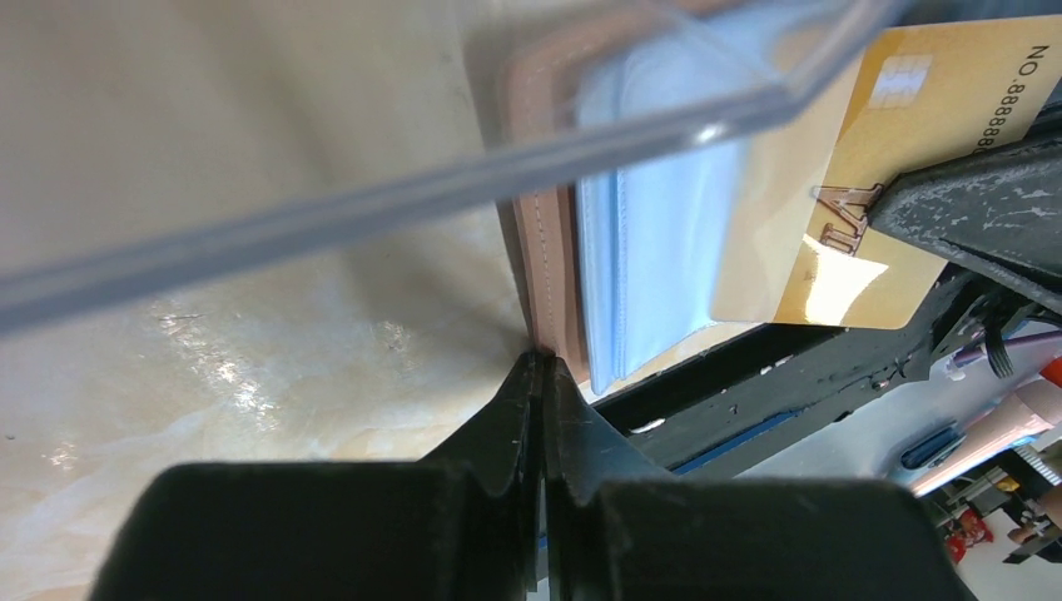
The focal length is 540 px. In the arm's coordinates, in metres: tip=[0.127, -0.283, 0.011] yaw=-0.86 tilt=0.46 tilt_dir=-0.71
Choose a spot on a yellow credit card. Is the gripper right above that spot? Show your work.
Yellow credit card: pixel (957, 80)
Going straight down, the gripper lands at: (536, 365)
Offset right in the image ≈ 0.078 m
Offset up in the image ≈ 0.077 m
Image right, in the arm's axes = (cos(yaw), sin(yaw)) = (cos(-0.86), sin(-0.86)) = (0.652, -0.758)
Image up, in the arm's axes = (-sin(yaw), cos(yaw)) = (0.758, 0.652)
Move = offset right × image right + offset up × image up = 0.078 × (0.652, -0.758) + 0.077 × (0.758, 0.652) = (0.109, -0.009) m
Goal = tip + move = (0.127, -0.283) + (0.109, -0.009) = (0.236, -0.292) m
Distance to move = √(0.109² + (-0.009)²) = 0.109 m
Lined up (within 0.02 m)? 0.109 ≥ 0.02, so no
